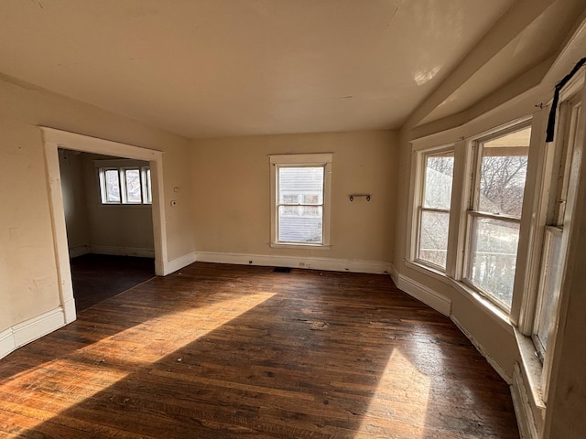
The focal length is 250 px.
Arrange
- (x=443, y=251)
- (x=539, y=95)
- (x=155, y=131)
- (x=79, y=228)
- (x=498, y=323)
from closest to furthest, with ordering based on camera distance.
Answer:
(x=539, y=95)
(x=498, y=323)
(x=443, y=251)
(x=155, y=131)
(x=79, y=228)

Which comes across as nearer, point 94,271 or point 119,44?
point 119,44

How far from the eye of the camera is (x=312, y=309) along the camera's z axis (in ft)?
10.0

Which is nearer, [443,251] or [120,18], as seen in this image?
[120,18]

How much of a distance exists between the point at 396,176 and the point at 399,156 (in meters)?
0.33

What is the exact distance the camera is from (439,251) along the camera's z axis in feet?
10.2

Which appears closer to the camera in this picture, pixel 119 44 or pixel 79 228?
pixel 119 44

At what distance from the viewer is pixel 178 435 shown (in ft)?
4.80

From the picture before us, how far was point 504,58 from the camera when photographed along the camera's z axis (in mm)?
1569

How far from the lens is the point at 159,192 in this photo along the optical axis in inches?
160

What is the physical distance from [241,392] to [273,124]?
10.9 ft

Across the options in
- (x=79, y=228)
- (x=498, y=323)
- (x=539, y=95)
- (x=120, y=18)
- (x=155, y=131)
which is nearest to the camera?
(x=120, y=18)

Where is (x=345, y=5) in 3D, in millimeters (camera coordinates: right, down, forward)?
(281, -1147, 1321)

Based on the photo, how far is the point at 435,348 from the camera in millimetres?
2271

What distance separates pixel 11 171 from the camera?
7.32 ft

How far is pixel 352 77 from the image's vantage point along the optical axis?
7.10 feet

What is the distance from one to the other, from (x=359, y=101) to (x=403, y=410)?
111 inches

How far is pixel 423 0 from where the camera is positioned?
4.23 feet

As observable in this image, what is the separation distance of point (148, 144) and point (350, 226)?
3.52 m

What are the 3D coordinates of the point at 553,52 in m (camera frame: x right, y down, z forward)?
(1.59, -1.02, 1.51)

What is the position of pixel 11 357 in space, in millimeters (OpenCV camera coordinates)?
(-2456, 1202, 2158)

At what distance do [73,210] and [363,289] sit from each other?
620cm

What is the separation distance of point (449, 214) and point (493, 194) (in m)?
0.65
